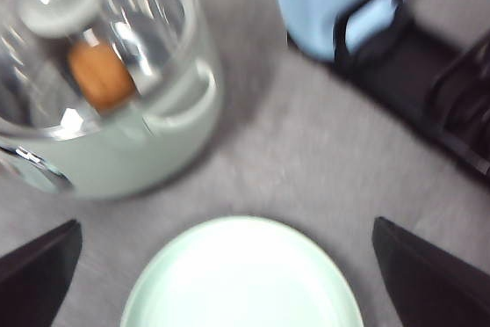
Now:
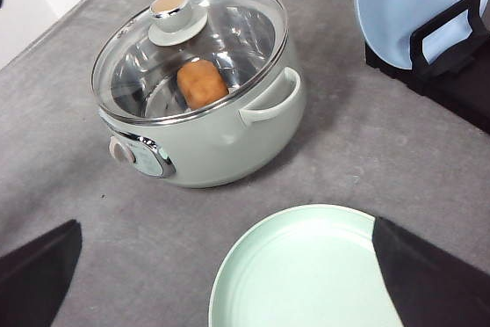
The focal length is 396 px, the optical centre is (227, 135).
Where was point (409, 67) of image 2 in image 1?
[331, 57]
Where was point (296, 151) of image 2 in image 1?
[214, 149]
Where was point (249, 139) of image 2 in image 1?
[159, 149]
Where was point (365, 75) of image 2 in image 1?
[287, 60]
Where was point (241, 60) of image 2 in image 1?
[149, 42]
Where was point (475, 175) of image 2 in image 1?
[395, 176]
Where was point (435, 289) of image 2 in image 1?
on the gripper
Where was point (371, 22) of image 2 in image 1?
[292, 7]
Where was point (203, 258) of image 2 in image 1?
[111, 283]
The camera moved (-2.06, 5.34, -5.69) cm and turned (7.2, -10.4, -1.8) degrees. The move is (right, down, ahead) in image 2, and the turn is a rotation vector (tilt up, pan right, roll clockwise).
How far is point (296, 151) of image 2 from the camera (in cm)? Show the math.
Same point in image 1: (214, 149)
Lens distortion: small
Corrected for the turn = (214, 149) rotated by (-7.2, 10.4, 1.8) degrees = (285, 201)
Parallax in y = 201 - 151 = 50 px
Pixels from centre = 201 - 135 = 66 px
Depth = (focal length * move down - pixels from centre * move ahead) / parallax = (396 * 5.34 - 66 * (-5.69)) / 50 = (2114.64 - (-375.54)) / 50 = 2490.18 / 50 = 49.8 cm
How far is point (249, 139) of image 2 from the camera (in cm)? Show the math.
Same point in image 1: (159, 149)
Lens distortion: small
Corrected for the turn = (159, 149) rotated by (-7.2, 10.4, 1.8) degrees = (230, 198)
Parallax in y = 198 - 139 = 59 px
Pixels from centre = 198 - 135 = 63 px
Depth = (focal length * move down - pixels from centre * move ahead) / parallax = (396 * 5.34 - 63 * (-5.69)) / 59 = (2114.64 - (-358.47)) / 59 = 2473.11 / 59 = 41.9 cm
